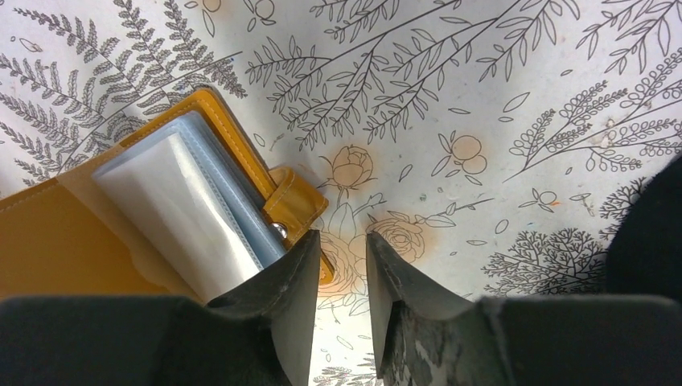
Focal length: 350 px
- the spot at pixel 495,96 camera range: 116 mm.
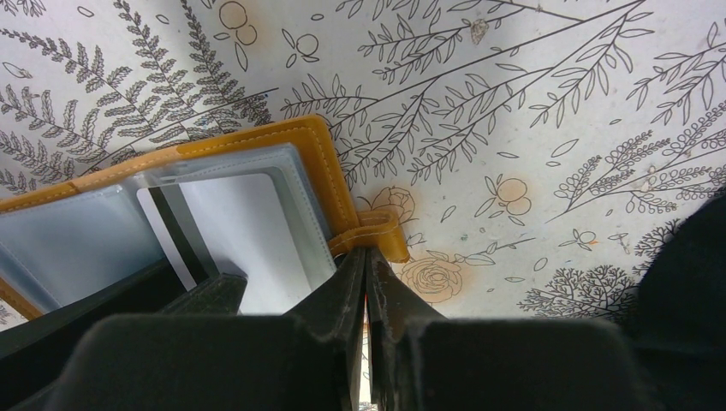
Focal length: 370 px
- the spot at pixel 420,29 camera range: 110 mm.
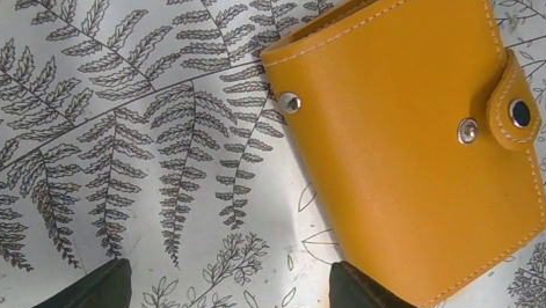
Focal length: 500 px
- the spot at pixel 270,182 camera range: 165 mm.
